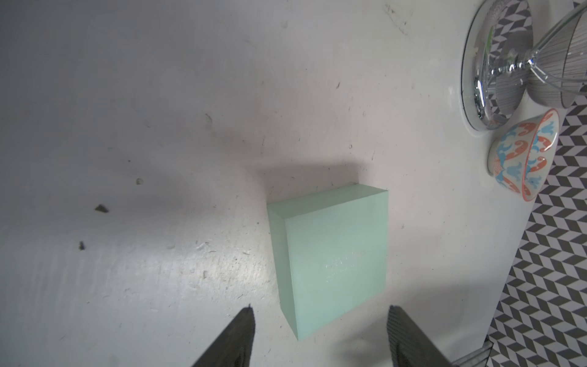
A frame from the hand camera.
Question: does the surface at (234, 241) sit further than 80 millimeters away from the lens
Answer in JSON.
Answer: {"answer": true}

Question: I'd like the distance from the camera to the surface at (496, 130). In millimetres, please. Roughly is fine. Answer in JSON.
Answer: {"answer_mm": 338}

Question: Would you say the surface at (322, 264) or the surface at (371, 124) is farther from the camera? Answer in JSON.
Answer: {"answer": "surface at (371, 124)"}

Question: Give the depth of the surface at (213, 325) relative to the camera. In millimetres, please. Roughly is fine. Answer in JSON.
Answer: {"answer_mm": 161}

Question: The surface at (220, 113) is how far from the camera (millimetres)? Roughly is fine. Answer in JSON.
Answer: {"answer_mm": 134}

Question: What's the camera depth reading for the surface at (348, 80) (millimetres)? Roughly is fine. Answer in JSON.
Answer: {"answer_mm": 180}

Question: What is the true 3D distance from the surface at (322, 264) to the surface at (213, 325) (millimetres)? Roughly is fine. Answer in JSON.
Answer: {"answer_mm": 97}

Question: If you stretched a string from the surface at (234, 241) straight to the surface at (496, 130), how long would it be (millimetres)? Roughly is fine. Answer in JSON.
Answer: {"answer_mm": 433}

